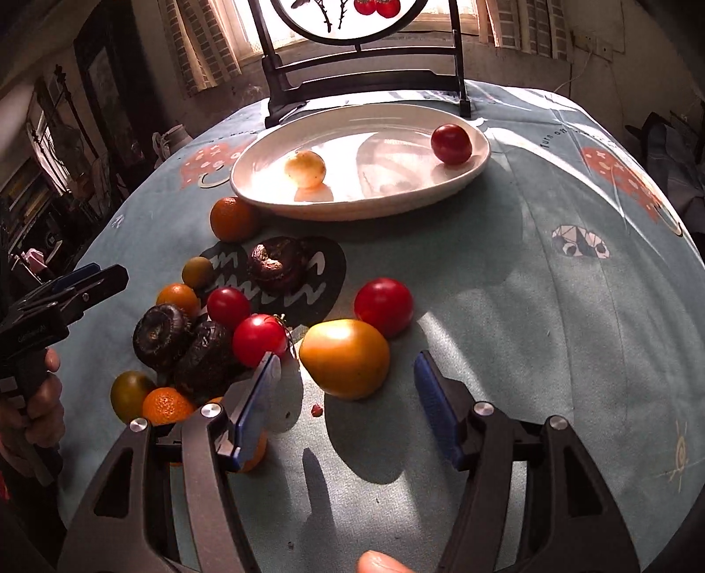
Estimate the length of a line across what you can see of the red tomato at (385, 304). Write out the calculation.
Physical size ≈ 3.0 cm
Opposite edges: (361, 288), (410, 321)
Size in the image = sqrt((410 - 361)^2 + (321 - 288)^2) = 59 px
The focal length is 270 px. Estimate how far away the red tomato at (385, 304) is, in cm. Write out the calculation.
Distance = focal length * physical size / size in the image = 270 * 3.0 / 59 = 13.7 cm
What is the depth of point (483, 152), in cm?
19.7
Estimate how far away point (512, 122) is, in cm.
28.1
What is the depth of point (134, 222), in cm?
31.1
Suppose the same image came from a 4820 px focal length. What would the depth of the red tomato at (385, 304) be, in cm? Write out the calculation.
Distance = focal length * physical size / size in the image = 4820 * 3.0 / 59 = 245.1 cm
